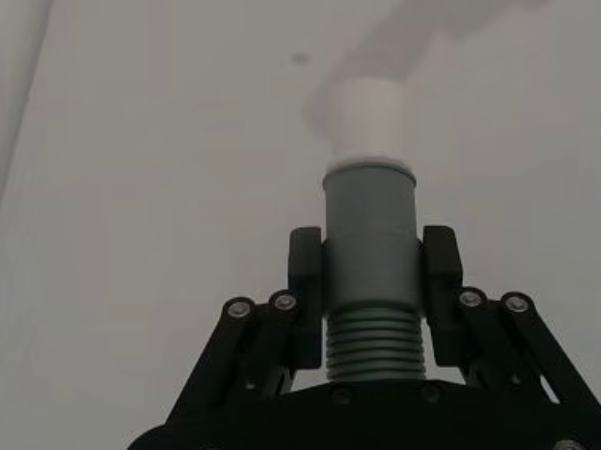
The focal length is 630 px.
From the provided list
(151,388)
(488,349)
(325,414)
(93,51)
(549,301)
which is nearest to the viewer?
(325,414)

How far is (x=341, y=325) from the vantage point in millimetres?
151

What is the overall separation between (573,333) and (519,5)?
0.129 meters

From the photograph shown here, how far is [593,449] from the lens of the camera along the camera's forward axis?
100 mm

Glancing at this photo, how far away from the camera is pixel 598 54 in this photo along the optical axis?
220mm

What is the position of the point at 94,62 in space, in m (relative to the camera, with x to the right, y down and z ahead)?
(-0.101, -0.080, 0.310)

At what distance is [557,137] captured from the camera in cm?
21.6

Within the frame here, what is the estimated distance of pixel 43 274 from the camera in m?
0.277

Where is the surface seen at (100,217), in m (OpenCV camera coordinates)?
(-0.085, -0.004, 0.277)

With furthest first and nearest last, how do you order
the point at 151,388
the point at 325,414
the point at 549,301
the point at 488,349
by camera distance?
the point at 151,388, the point at 549,301, the point at 488,349, the point at 325,414

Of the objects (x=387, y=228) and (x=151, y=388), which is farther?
(x=151, y=388)

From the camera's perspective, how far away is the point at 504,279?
208mm

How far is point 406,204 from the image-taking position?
15.9 cm

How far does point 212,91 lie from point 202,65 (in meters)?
0.016

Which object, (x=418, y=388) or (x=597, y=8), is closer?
(x=418, y=388)

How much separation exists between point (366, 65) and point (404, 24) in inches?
0.94

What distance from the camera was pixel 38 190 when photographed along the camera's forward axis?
29.4 cm

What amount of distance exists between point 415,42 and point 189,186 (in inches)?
4.38

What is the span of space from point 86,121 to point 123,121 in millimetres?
20

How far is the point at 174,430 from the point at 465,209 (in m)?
0.141

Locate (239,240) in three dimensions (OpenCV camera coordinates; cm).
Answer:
(-2.4, 0.6, 24.9)

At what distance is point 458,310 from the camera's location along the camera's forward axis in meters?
0.144

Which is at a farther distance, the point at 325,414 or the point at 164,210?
the point at 164,210
